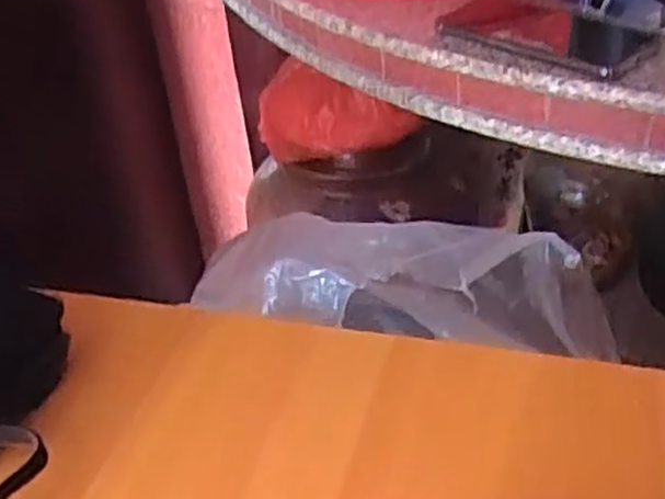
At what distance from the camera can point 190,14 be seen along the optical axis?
1098 millimetres

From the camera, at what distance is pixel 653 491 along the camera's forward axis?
1.409 ft

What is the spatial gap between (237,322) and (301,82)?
44.7 cm

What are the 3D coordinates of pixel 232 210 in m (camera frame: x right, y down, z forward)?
(-0.143, -0.059, 1.252)

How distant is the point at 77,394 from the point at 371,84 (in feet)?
1.173

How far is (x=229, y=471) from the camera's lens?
1.495ft

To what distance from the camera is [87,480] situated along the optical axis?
1.477ft

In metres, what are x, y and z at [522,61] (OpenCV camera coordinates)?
(0.141, -0.138, 0.604)

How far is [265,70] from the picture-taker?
3.493 ft

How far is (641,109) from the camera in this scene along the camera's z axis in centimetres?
55.8

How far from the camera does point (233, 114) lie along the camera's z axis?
117.0cm

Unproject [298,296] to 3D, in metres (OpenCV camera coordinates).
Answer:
(-0.020, 0.030, 0.547)

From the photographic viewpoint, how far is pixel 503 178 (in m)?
1.198

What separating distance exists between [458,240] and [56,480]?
28.6cm

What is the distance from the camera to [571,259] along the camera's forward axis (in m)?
0.587
